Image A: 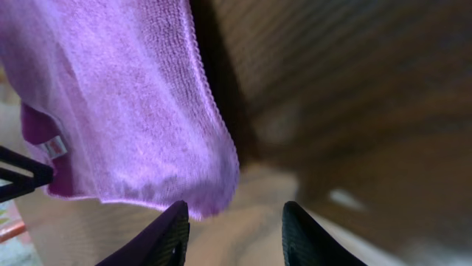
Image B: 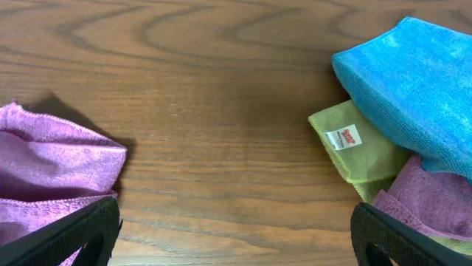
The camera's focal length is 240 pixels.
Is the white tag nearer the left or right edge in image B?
right

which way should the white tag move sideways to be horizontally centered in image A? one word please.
right

